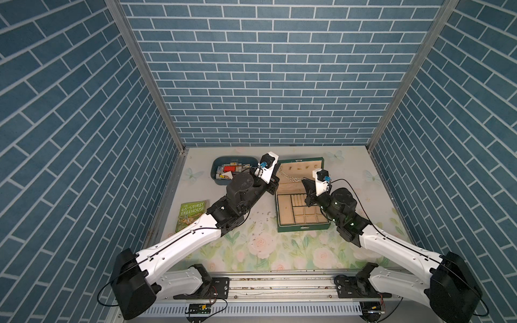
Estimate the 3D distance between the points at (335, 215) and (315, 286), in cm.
33.6
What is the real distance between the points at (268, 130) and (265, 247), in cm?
64.4
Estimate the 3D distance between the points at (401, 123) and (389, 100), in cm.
13.4
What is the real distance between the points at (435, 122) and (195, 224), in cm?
95.3
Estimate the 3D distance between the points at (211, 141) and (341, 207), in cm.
91.3
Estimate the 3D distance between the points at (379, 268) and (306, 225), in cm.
29.6
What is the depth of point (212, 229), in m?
0.490
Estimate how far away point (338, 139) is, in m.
1.231
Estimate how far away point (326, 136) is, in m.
1.208
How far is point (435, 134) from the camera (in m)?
0.789
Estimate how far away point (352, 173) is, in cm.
111.5
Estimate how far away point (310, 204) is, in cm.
71.5
